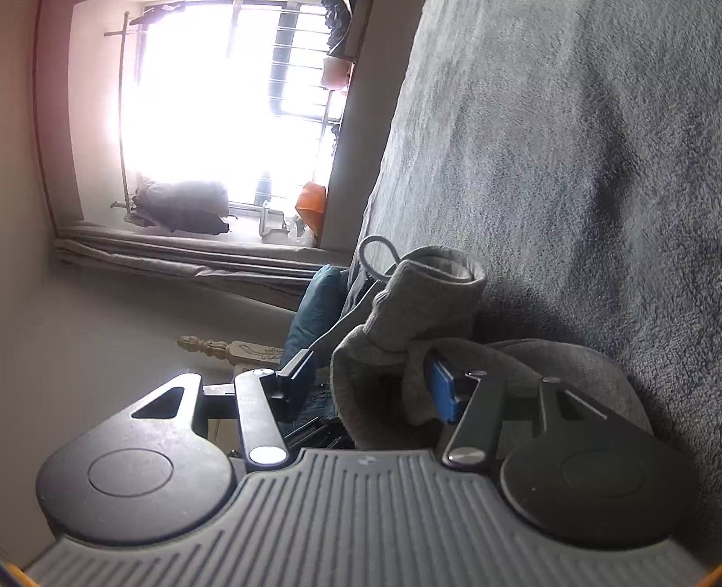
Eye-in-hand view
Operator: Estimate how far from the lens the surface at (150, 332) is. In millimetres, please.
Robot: approx. 1663 mm
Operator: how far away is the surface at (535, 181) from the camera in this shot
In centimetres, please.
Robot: approx. 18.7 cm
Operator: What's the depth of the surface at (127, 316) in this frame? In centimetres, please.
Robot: approx. 169.1 cm
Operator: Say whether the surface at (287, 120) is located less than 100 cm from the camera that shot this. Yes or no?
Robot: no
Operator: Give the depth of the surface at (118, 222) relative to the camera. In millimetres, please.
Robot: approx. 2054 mm
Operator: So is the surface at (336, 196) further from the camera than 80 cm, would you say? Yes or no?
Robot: yes
